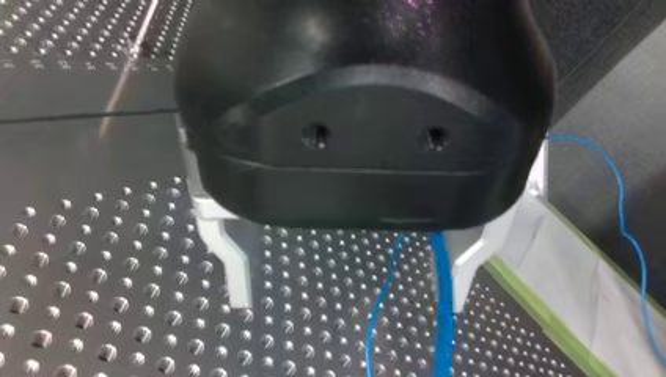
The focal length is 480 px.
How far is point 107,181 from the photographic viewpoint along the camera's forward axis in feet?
0.884

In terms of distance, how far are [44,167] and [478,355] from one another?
298 millimetres

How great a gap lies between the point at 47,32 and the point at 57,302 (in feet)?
0.650

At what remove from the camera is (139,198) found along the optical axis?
0.273 metres

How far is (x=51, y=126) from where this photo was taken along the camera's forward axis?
0.892ft

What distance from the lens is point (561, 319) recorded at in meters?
0.429

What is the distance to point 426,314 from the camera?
339mm

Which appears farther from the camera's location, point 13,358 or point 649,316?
point 649,316

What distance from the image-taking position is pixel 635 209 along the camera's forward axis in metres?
0.579

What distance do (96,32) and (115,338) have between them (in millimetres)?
232

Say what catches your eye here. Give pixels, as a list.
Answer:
- blue cable [442, 313]

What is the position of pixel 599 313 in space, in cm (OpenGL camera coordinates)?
(25.7, -10.8, -47.2)

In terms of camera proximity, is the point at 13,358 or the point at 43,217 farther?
the point at 43,217

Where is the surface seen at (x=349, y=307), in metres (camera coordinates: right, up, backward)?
(0.007, -0.066, -0.305)

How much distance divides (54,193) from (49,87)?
0.268ft

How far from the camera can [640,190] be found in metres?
0.571

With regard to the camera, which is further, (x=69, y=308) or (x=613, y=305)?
(x=613, y=305)

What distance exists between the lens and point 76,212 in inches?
9.75
